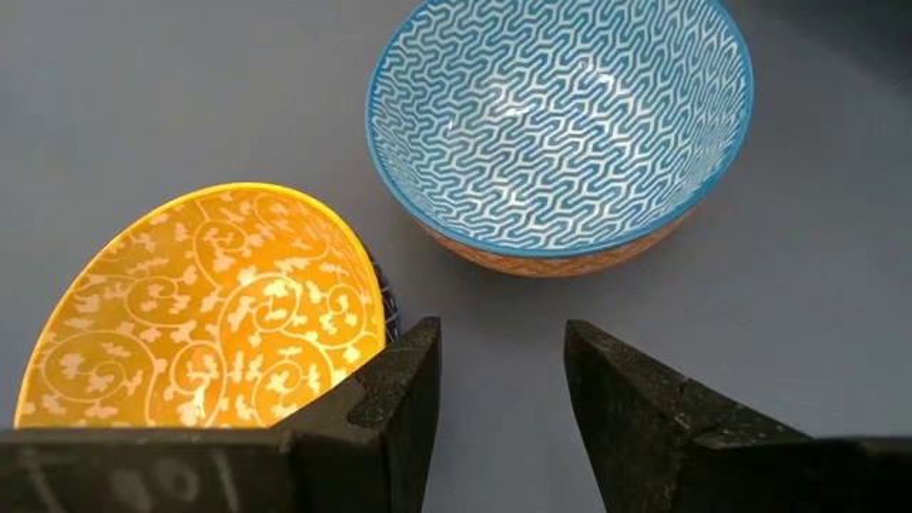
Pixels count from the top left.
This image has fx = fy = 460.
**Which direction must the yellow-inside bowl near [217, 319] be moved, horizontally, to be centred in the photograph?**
Right.

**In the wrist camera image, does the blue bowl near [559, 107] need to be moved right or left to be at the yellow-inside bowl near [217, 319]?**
Left.

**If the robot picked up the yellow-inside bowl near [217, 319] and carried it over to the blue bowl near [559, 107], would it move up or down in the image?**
Up.

